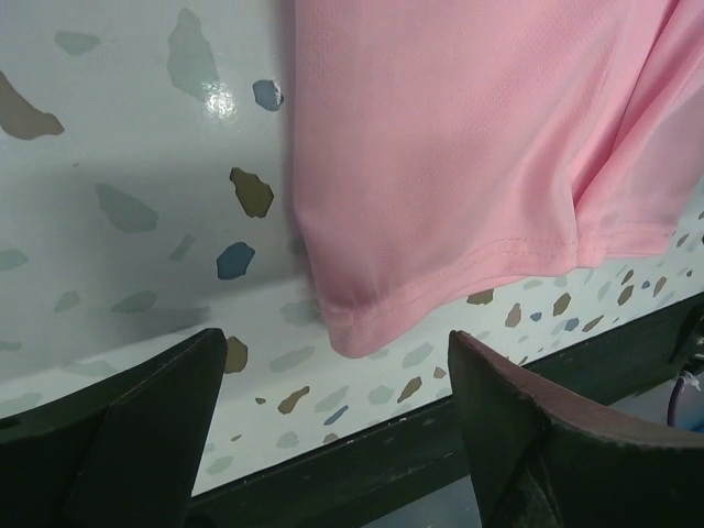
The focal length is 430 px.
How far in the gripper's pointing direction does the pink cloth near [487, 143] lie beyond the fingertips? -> 0.069 meters
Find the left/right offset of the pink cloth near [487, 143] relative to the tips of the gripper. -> Right by 0.060 meters
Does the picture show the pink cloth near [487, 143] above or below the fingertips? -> Above
